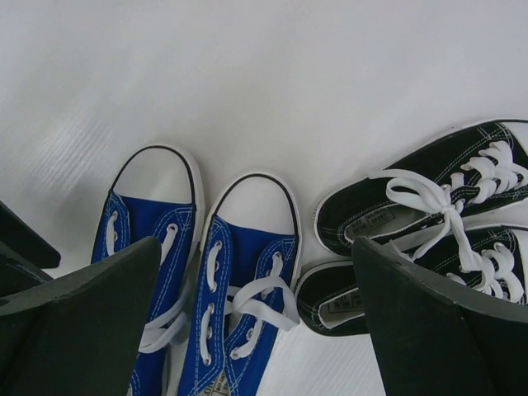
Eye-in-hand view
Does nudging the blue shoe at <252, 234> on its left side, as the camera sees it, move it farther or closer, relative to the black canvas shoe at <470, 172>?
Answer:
closer
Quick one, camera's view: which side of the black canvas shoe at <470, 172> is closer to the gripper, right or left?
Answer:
left
